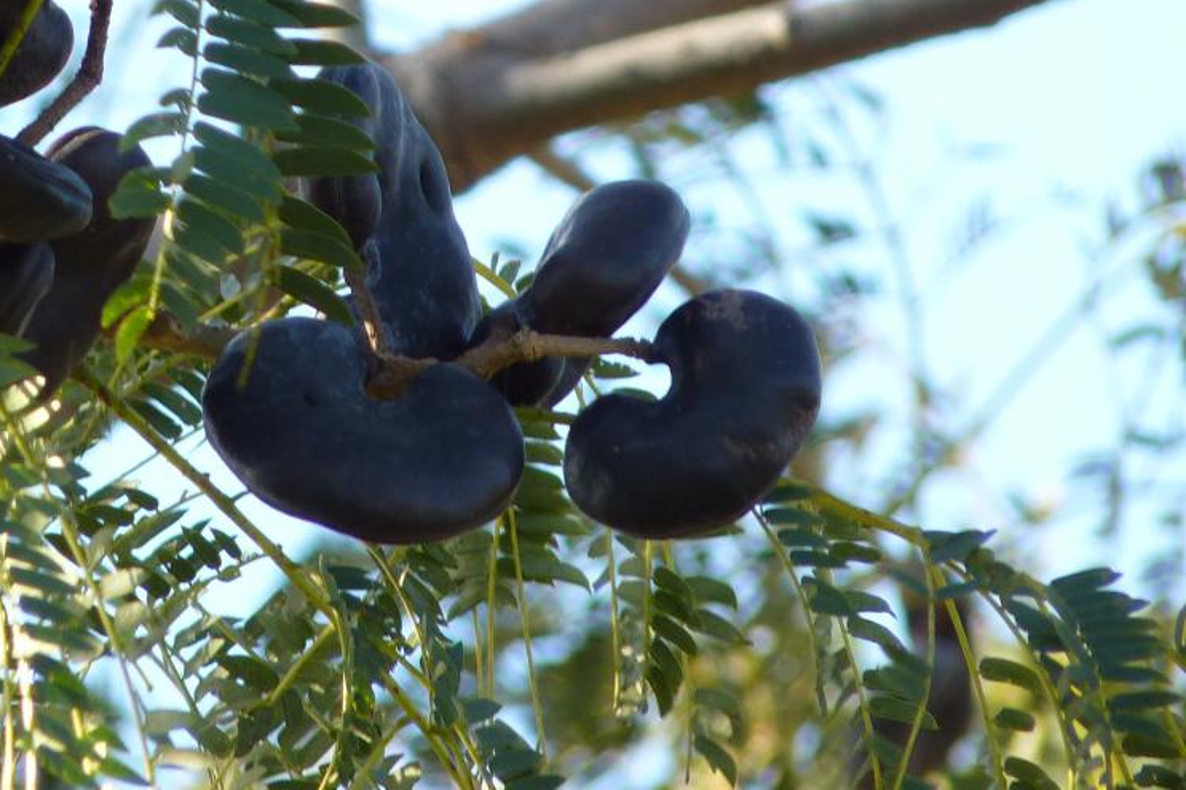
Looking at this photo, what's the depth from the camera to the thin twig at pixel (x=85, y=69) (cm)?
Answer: 79.9 cm.
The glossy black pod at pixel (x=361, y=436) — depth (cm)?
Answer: 74.5 cm.
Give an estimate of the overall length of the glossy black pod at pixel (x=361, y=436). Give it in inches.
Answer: 3.0 in.
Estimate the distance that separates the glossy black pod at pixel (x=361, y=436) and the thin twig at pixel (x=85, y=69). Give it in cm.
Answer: 12.4 cm.
